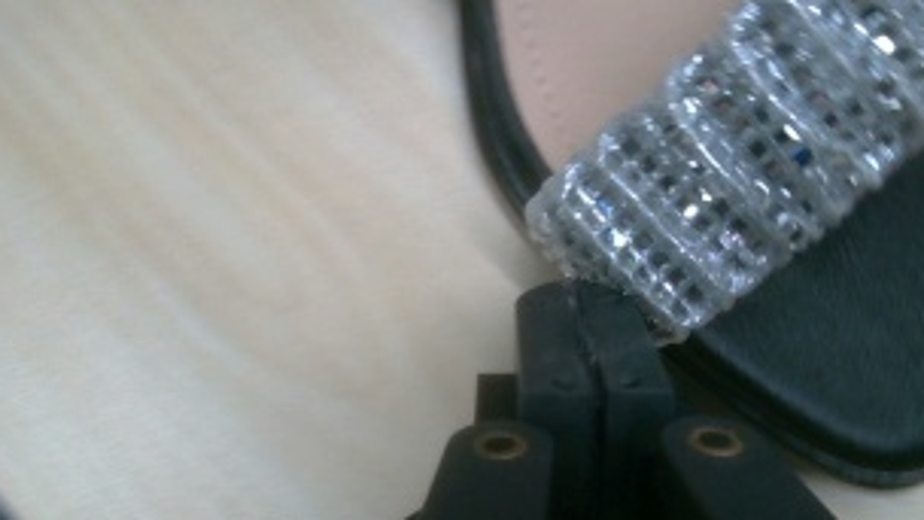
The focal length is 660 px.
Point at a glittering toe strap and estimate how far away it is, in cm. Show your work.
Pixel: (712, 180)
Edge pixels: (742, 9), (893, 173)
Apparent size = √((893 − 742)² + (173 − 9)²) = 223 px
Actual size ≈ 3.0 cm
Depth = focal length × actual size / apparent size = 660 × 3.0 / 223 = 8.9 cm
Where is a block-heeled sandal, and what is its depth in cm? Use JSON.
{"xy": [879, 354], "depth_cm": 11.8}
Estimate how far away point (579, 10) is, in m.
0.129
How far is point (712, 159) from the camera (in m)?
0.090
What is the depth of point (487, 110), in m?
0.126
